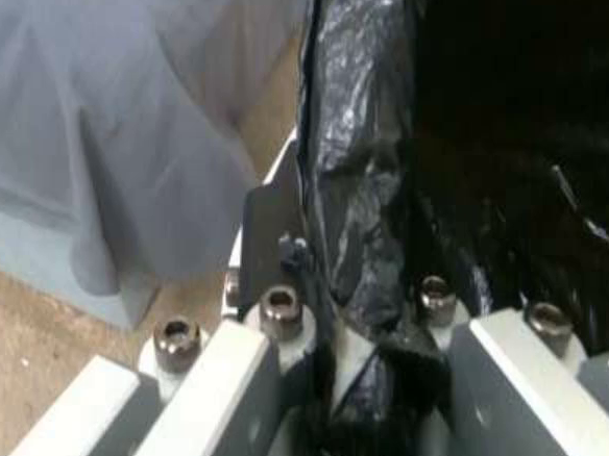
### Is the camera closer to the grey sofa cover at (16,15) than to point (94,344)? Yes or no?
yes

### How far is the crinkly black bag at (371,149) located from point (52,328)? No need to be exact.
49 centimeters

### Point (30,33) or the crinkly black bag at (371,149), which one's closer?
the crinkly black bag at (371,149)

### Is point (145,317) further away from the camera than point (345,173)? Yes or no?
yes

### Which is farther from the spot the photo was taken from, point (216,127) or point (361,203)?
point (216,127)

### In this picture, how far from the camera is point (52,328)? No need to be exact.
50 centimeters

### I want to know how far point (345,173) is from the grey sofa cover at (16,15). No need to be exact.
26 centimeters

